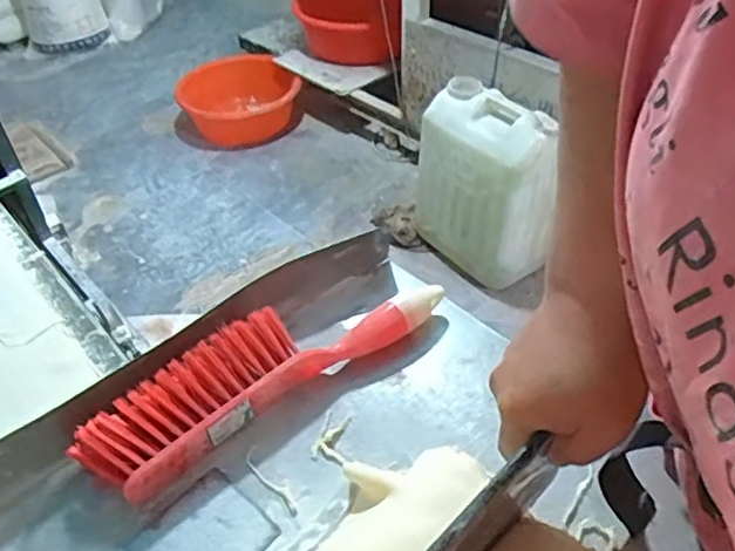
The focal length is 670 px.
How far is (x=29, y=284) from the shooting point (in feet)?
3.567

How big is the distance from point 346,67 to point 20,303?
1.297 meters

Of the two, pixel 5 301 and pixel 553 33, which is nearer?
pixel 553 33

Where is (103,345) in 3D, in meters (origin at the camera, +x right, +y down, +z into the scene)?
(-0.408, 0.108, 1.006)

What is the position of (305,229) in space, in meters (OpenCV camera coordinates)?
(-0.160, -0.119, 1.706)

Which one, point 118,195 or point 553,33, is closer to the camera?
point 553,33

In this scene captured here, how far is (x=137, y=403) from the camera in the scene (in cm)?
48.0

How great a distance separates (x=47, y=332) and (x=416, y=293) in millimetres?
630

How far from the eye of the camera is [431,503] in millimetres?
424

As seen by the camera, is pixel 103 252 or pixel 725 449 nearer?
pixel 725 449

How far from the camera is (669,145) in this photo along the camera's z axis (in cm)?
19.4

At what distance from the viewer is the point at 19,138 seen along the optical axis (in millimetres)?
2007

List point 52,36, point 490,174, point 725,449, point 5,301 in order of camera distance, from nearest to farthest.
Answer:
point 725,449, point 5,301, point 490,174, point 52,36

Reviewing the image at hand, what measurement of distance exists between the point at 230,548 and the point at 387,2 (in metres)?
1.630

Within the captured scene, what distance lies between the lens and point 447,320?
577 mm

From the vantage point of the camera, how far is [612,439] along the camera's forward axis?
34.4 centimetres

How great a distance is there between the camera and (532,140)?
53.97 inches

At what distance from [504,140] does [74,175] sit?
52.41 inches

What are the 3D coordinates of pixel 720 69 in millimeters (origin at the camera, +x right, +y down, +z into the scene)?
(89, -52, 175)

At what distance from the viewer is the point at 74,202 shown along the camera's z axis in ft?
6.183

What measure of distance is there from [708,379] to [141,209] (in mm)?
1827

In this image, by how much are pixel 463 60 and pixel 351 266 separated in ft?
3.867

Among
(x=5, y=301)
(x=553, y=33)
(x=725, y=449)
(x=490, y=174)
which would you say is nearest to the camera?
(x=725, y=449)
